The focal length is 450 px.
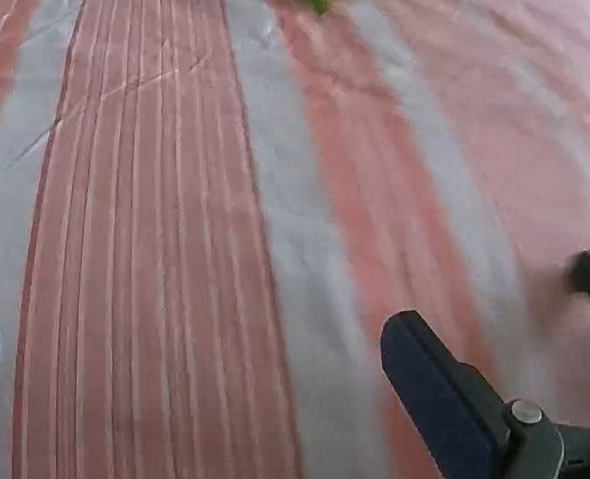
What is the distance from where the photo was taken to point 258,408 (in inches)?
5.11

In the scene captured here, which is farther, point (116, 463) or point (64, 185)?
point (64, 185)

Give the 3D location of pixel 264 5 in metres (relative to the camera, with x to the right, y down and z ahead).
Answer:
(-0.013, -0.135, 0.239)

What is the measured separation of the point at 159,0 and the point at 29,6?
7.9cm

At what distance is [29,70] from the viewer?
177mm

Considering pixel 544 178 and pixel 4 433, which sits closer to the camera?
pixel 4 433

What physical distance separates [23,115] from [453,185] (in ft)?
0.63

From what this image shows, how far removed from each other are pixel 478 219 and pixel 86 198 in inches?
6.33

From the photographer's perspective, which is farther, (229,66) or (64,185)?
(229,66)

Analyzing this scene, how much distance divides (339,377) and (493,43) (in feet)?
0.85

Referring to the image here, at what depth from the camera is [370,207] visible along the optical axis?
17.8 centimetres

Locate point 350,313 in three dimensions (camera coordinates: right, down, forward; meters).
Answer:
(0.019, 0.025, 0.153)

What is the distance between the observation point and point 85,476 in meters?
0.11

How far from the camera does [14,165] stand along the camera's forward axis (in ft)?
0.49

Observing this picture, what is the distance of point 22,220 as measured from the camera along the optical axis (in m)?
0.14

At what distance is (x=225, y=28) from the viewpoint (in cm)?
22.1

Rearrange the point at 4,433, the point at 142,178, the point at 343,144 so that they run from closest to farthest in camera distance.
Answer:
the point at 4,433 < the point at 142,178 < the point at 343,144

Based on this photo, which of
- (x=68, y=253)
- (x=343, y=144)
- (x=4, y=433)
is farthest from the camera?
(x=343, y=144)

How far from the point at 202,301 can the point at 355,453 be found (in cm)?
7.0

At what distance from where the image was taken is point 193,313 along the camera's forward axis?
140 millimetres

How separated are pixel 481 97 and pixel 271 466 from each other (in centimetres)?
21.6

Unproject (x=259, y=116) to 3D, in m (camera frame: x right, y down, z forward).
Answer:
(-0.014, -0.053, 0.191)

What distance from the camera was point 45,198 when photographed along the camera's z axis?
147mm
